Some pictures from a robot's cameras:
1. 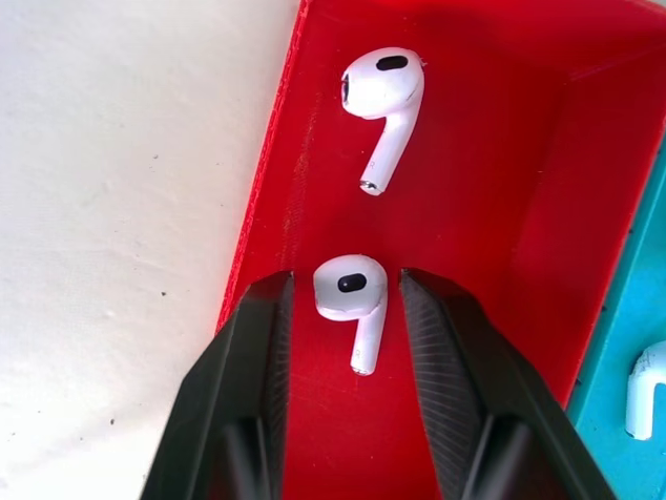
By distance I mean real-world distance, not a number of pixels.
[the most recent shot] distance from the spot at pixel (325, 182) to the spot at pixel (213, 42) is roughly 4.5 cm
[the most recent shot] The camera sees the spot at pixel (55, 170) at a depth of 10.4 cm.
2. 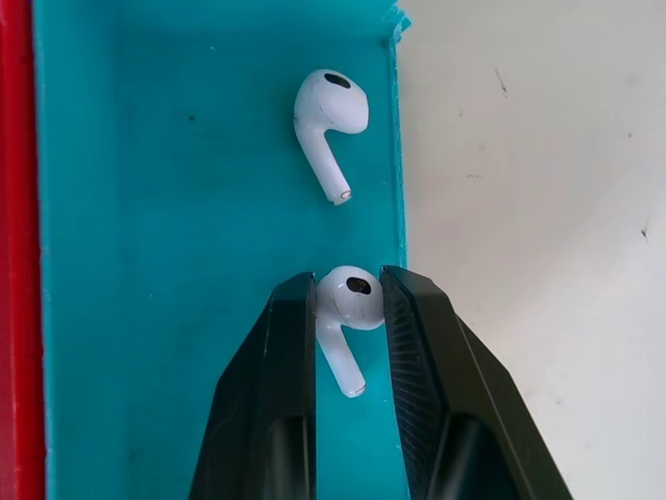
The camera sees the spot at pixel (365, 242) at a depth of 13.1 cm.
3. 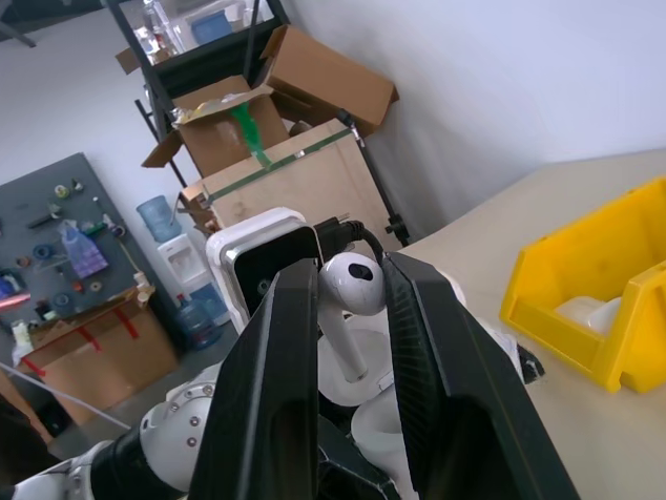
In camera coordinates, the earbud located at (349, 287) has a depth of 9.8 cm.
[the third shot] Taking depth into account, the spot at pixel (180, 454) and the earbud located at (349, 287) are 20.1 cm apart.
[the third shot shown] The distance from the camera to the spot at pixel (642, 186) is 37.7 cm.
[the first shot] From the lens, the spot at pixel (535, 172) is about 11.8 cm away.
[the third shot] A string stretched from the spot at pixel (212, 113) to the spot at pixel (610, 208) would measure 90.7 cm.
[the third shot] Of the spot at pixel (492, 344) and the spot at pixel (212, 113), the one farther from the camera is the spot at pixel (212, 113).
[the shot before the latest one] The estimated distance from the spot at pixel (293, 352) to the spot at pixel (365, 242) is 6.8 cm.
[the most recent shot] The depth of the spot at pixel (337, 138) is 110.3 cm.
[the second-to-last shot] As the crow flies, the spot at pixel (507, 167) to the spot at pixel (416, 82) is 4.4 cm.
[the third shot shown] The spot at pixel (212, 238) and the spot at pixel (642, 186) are 39.3 cm apart.
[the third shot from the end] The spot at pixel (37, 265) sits 10.6 cm from the camera.
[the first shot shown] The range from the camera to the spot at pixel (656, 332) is 12.0 cm.
